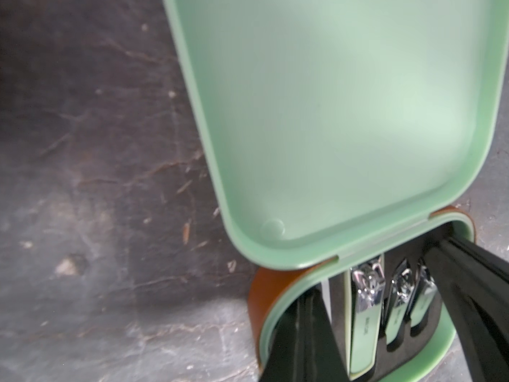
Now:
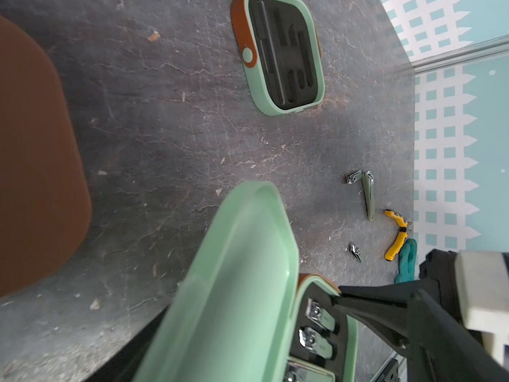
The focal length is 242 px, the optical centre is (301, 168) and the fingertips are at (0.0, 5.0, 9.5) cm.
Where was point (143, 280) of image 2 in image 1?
[162, 246]
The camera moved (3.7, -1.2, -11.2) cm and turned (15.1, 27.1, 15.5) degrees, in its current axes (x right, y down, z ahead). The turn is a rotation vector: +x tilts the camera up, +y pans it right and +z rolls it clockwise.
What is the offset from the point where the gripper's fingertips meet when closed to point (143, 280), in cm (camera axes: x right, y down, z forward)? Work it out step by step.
Match in image 1: (162, 246)
Lens distortion: small
Without the rotation = (162, 246) rotated by (-15.1, -27.1, -15.5) degrees = (-69, 502)
Disparity in y = 502 - 280 = 222 px
Pixels from centre = 502 - 168 = 334 px
Depth = (focal length * move down - pixels from centre * move ahead) / disparity = (242 * (-1.2) - 334 * (-11.2)) / 222 = (-290.4 - (-3740.8)) / 222 = 3450.4 / 222 = 15.5 cm
Right of the camera ≈ -10.2 cm
Down from the camera ≈ 6.8 cm
Offset = (right, down, depth) - fingertips = (-10.2, 6.8, 15.5) - (0.0, 5.0, 9.5) = (-10.2, 1.8, 6.0) cm
Would closing now pinch that exact spot? no
